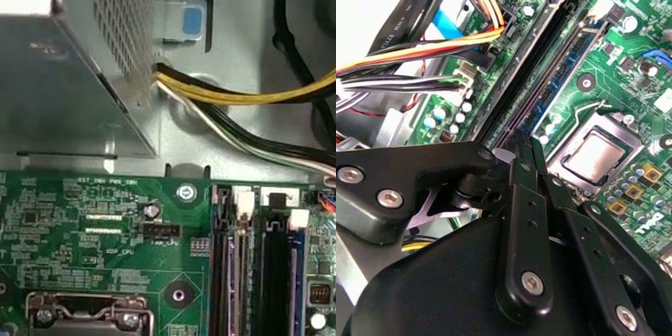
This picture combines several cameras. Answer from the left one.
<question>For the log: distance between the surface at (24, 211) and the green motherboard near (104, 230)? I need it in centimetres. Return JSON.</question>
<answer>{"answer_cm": 3.5}</answer>
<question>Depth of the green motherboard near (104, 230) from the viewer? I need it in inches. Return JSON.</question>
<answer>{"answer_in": 7.9}</answer>
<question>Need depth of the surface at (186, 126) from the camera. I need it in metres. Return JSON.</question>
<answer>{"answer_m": 0.212}</answer>
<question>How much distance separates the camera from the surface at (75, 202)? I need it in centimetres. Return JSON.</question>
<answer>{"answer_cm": 20.2}</answer>
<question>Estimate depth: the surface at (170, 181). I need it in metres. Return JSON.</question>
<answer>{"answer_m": 0.200}</answer>
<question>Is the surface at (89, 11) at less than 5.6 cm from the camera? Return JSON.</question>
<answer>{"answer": false}</answer>
